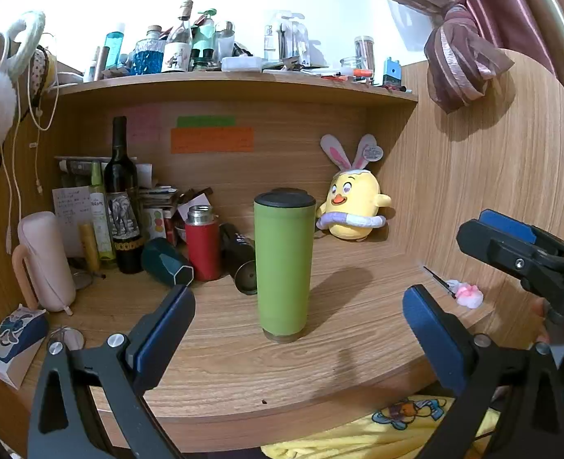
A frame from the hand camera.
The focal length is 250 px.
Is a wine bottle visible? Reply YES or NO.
YES

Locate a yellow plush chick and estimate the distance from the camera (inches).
<355, 205>, 22 inches

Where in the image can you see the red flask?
<202, 246>

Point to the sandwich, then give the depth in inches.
This photo doesn't show any sandwich.

